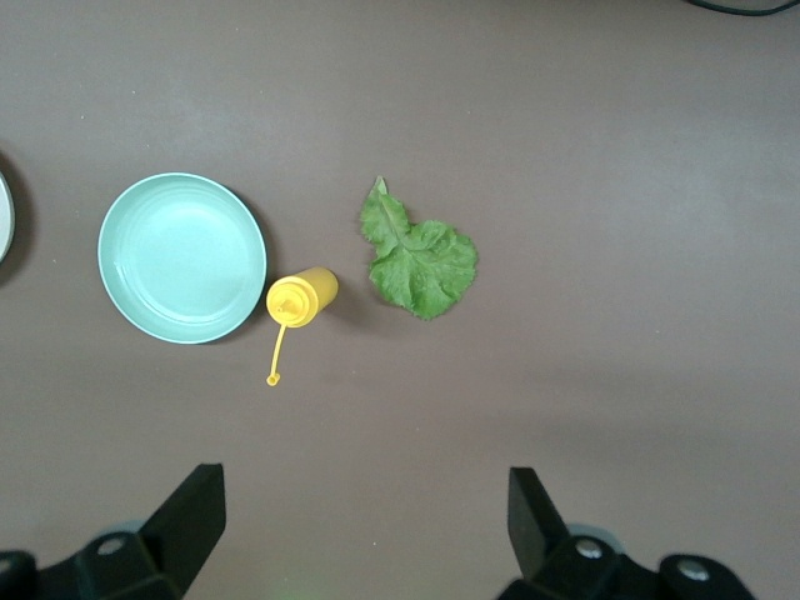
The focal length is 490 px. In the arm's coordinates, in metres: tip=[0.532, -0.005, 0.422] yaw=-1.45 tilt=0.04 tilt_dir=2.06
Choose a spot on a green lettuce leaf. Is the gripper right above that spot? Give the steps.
Green lettuce leaf: pixel (423, 265)
Spot straight below the gripper: (403, 308)
Error right in the picture ≈ 0.023 m
Error up in the picture ≈ 0.049 m
Picture right, in the arm's axes = (cos(yaw), sin(yaw)) = (cos(-1.45), sin(-1.45)) = (0.121, -0.993)
Picture up, in the arm's axes = (-sin(yaw), cos(yaw)) = (0.993, 0.121)
Move = error right × picture right + error up × picture up = 0.023 × (0.121, -0.993) + 0.049 × (0.993, 0.121) = (0.051, -0.017) m
Target = tip + move = (0.532, -0.005) + (0.051, -0.017) = (0.583, -0.022) m
Length of the move = √(0.051² + (-0.017)²) = 0.054 m
Lined up (within 0.02 m)? 0.054 ≥ 0.02, so no
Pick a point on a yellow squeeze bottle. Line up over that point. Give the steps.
Yellow squeeze bottle: pixel (298, 296)
Spot straight below the gripper: (403, 308)
Error right in the picture ≈ -0.090 m
Error up in the picture ≈ 0.030 m
Picture right, in the arm's axes = (cos(yaw), sin(yaw)) = (cos(-1.45), sin(-1.45)) = (0.121, -0.993)
Picture up, in the arm's axes = (-sin(yaw), cos(yaw)) = (0.993, 0.121)
Move = error right × picture right + error up × picture up = -0.090 × (0.121, -0.993) + 0.030 × (0.993, 0.121) = (0.019, 0.093) m
Target = tip + move = (0.532, -0.005) + (0.019, 0.093) = (0.551, 0.088) m
Length of the move = √(0.019² + 0.093²) = 0.095 m
Lined up before moving (within 0.02 m)? 0.095 ≥ 0.02, so no
